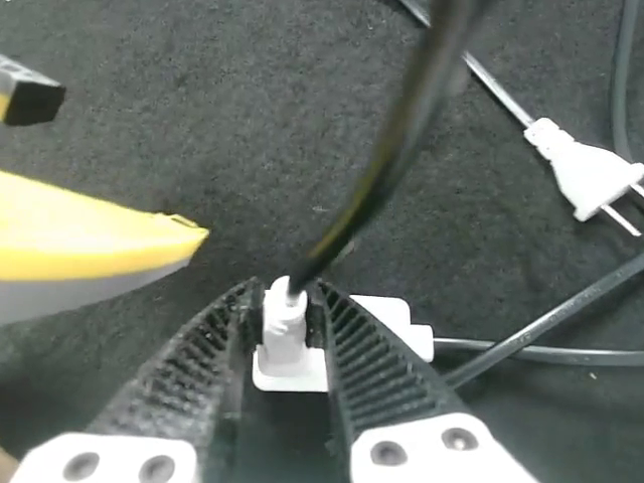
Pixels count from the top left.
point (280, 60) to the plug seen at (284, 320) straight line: 0.120 m
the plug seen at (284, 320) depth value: 0.119 m
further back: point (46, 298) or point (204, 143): point (204, 143)
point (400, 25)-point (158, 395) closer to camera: point (158, 395)
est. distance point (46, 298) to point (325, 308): 0.062 m
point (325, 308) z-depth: 0.117 m
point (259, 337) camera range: 0.122 m
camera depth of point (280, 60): 0.192 m
